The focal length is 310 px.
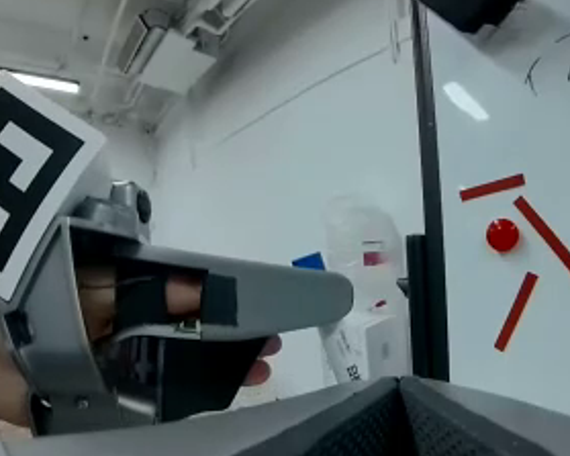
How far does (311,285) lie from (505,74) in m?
0.265

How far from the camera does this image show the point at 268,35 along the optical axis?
230.2 cm

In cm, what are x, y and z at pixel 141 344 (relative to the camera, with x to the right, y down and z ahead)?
(-7.6, 5.8, 15.9)

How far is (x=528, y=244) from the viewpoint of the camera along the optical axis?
0.671ft

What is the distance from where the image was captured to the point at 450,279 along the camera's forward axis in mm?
267

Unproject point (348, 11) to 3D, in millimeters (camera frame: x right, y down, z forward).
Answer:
(293, -1301, 1621)

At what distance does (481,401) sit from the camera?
0.071 metres

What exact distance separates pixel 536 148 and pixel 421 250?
0.149 meters

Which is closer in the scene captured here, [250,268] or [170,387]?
[250,268]

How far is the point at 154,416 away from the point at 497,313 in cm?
26.7

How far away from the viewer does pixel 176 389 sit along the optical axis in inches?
6.15

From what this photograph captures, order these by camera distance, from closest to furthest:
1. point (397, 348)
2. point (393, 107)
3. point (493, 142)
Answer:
point (493, 142)
point (397, 348)
point (393, 107)

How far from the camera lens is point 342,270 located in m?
1.269

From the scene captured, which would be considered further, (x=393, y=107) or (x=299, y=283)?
(x=393, y=107)

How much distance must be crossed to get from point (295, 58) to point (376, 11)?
27.24 inches

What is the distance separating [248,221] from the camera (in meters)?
2.366

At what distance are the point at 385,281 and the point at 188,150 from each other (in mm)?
2850

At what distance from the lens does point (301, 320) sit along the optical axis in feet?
0.463

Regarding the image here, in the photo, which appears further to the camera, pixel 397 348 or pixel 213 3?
pixel 213 3

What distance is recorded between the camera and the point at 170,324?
5.03 inches

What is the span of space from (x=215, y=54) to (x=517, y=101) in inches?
117.67

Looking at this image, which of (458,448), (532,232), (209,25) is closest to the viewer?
(458,448)

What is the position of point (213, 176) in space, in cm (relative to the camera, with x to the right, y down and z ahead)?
(-65.1, -45.3, 290.4)
